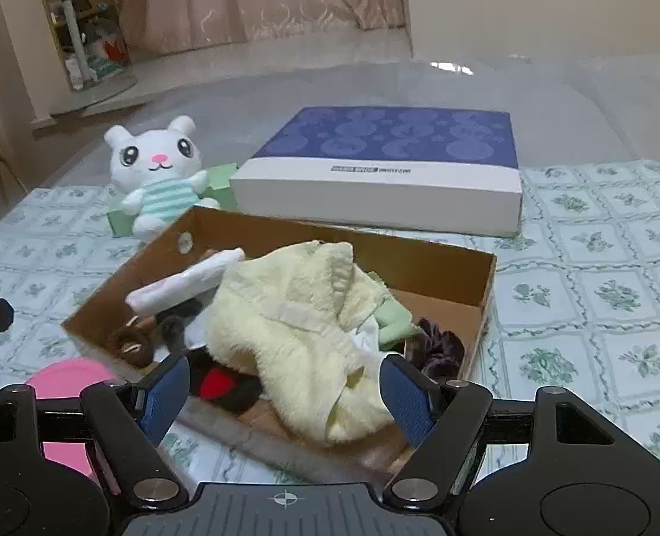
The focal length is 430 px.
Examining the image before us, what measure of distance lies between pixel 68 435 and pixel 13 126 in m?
1.827

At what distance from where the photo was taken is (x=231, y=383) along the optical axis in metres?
0.351

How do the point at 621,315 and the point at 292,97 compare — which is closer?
the point at 621,315

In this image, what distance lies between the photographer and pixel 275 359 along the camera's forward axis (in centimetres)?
30.5

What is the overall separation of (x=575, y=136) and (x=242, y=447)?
70.9 cm

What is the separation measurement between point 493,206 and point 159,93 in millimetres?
1263

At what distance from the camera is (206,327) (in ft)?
1.178

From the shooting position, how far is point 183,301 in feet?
1.327

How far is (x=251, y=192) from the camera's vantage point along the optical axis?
0.550 m

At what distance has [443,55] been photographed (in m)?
1.156

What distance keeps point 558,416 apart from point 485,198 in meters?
0.409

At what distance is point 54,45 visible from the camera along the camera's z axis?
4.741 feet

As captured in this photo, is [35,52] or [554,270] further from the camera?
[35,52]

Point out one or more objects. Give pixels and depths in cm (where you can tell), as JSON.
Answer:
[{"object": "blue-and-white flat box", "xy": [386, 166], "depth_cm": 51.9}, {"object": "floral cloth", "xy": [640, 321], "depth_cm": 34.9}, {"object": "white plush bunny", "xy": [159, 172], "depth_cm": 51.2}, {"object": "white-pink rolled cloth", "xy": [186, 283], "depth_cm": 38.8}, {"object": "brown cardboard box", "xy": [484, 297]}, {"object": "pale yellow towel", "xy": [292, 315], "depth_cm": 32.3}]

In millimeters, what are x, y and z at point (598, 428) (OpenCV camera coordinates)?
(54, 32, 71)

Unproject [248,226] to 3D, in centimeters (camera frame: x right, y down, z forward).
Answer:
(-8.8, -4.5, 47.3)

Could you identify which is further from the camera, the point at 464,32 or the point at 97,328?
the point at 464,32

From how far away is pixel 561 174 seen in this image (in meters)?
0.568
